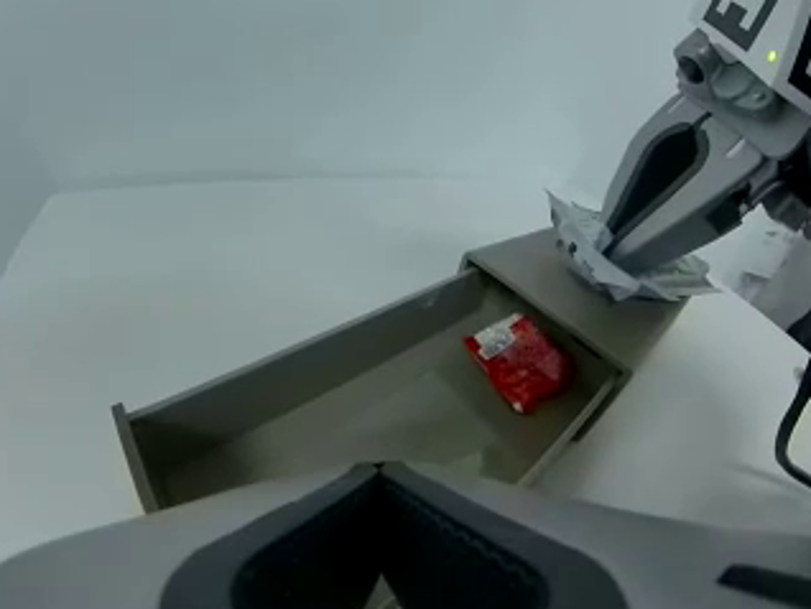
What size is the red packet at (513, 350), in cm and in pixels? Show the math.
Physical span ≈ 5.9 cm
Opposite edges: (494, 322), (548, 399)
Span in pixels = √((548 - 494)² + (399 - 322)²) = 94 px
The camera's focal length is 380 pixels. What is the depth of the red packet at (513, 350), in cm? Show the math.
Distance from the camera = focal length × physical span / span in pixels = 380 × 5.9 / 94 = 23.9 cm
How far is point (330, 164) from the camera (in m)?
0.485
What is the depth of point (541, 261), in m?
0.246
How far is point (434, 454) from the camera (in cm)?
18.4
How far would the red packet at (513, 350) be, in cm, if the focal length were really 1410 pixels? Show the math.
Distance from the camera = focal length × physical span / span in pixels = 1410 × 5.9 / 94 = 88.5 cm
